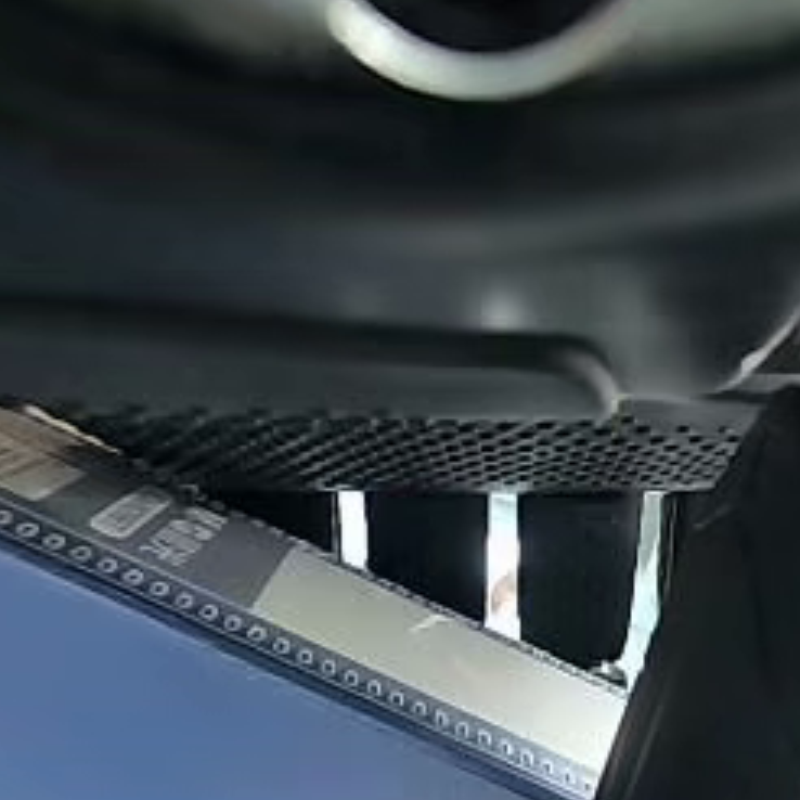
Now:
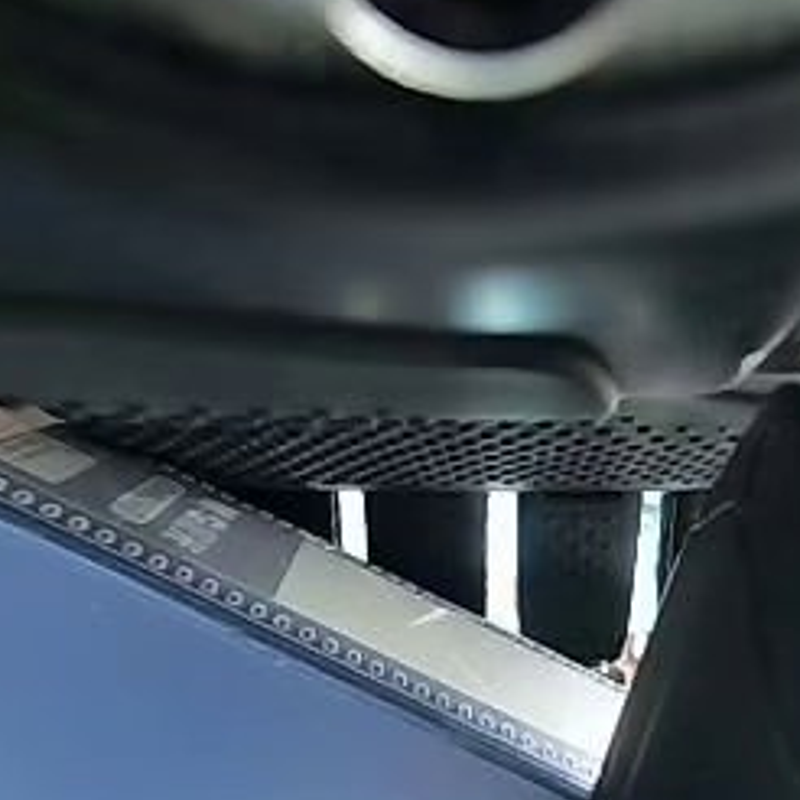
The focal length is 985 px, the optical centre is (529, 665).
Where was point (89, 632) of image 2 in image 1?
out of view
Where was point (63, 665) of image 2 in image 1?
out of view
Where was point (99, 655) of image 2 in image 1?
out of view
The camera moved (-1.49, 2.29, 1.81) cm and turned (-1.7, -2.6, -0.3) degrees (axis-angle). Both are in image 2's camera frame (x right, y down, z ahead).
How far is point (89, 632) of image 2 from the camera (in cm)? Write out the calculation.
In image 1: out of view, so can't triangulate
Depth ≈ 9.5 cm
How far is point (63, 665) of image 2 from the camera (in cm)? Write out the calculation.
In image 1: out of view, so can't triangulate
Depth ≈ 9.8 cm
